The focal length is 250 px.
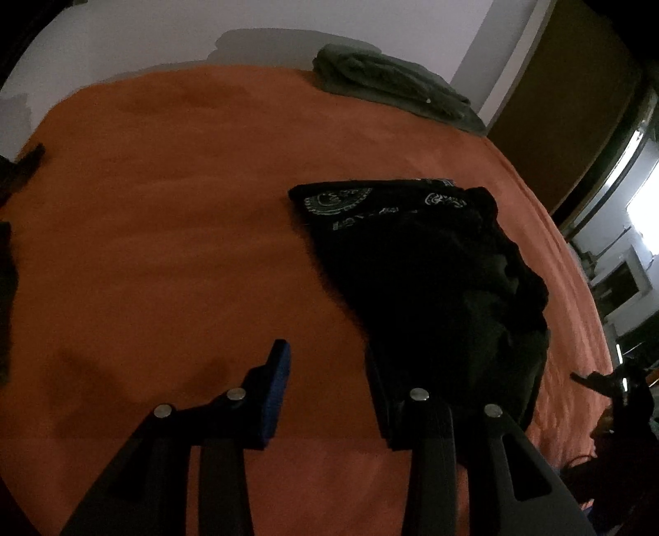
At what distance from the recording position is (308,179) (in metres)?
0.27

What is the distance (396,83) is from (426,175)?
10.42 inches

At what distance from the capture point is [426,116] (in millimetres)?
486

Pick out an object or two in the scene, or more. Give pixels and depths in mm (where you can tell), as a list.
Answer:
- black garment (419,268)
- folded grey-green garment (391,83): 412 mm

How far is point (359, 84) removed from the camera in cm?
41.5

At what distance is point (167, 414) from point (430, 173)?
1.368 ft

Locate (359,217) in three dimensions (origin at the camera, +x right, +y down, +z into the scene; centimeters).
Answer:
(3.0, -5.3, 22.1)

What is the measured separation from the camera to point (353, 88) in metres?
0.42

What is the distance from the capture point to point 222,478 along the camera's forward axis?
1.75 inches

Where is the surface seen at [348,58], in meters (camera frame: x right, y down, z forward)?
(0.050, -0.466, 0.393)

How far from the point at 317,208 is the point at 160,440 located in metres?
0.21

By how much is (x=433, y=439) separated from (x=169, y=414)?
8.4cm

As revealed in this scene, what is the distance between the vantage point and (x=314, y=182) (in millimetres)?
269

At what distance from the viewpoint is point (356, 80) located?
408mm

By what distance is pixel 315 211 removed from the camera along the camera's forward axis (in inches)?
8.75
